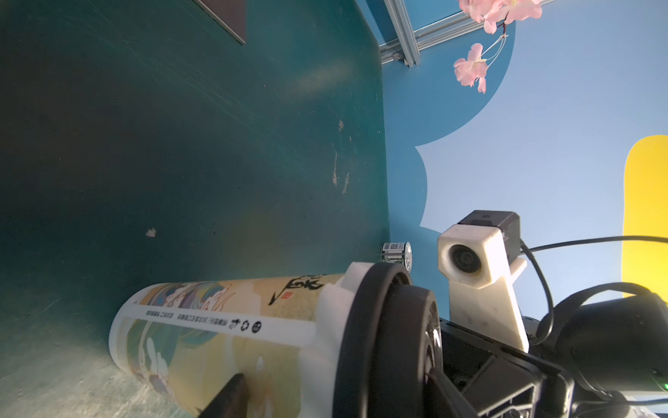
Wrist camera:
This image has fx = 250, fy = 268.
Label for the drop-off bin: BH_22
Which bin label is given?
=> The drop-off bin label is BH_22.
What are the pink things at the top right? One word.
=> Flowers
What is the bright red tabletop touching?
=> The tabletop is dark green, not red, and the printed container is on it.
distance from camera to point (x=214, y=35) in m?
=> about 0.222 m
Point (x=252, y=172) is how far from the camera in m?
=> about 0.253 m
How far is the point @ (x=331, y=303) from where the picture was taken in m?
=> about 0.085 m
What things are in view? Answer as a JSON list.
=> ["dark green tabletop", "printed cylindrical container", "small camera", "black cable", "pink flowers", "small silver cylinder", "blue wall", "metal rail"]
